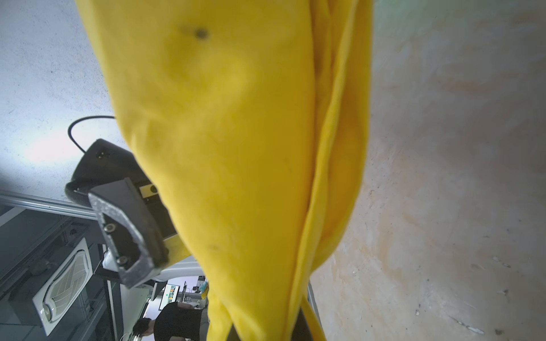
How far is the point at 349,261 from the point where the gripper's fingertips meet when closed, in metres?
0.222

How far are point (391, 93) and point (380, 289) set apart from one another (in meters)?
0.238

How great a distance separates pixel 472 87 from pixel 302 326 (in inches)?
9.55

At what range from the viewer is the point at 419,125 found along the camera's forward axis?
0.715 ft

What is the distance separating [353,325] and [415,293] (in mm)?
101

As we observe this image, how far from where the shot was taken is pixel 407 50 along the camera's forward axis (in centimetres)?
25.9

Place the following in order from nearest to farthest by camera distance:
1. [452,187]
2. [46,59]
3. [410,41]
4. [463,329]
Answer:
1. [463,329]
2. [452,187]
3. [410,41]
4. [46,59]

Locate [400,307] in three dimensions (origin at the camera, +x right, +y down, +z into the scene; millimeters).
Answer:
(134, 124, 195)

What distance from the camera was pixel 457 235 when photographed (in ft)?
0.536

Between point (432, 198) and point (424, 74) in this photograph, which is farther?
point (424, 74)

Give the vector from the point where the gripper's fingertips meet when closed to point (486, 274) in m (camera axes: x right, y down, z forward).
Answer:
(0.161, 0.017, 0.046)

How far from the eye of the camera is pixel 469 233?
0.511 ft

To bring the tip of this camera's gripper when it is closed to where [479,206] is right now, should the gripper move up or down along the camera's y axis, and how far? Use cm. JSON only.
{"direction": "up", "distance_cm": 2.8}

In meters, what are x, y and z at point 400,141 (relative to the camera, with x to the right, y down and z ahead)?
(0.163, -0.042, 0.239)

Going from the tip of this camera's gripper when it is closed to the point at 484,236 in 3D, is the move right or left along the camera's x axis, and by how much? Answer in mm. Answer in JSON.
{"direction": "right", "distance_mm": 165}

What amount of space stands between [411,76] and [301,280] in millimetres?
286

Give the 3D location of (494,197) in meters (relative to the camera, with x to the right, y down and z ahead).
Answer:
(0.173, 0.015, 0.147)

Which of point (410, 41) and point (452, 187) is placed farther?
point (410, 41)

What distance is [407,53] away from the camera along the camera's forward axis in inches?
10.15

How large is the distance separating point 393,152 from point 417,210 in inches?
2.99

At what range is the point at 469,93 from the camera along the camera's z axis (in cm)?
17.7

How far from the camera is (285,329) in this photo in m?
0.063

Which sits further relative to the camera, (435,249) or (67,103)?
(67,103)

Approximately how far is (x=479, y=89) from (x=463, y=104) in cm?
1.4

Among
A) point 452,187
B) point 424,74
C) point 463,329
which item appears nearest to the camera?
point 463,329

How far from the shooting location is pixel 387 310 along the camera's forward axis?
0.681ft

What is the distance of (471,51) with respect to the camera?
0.183 m
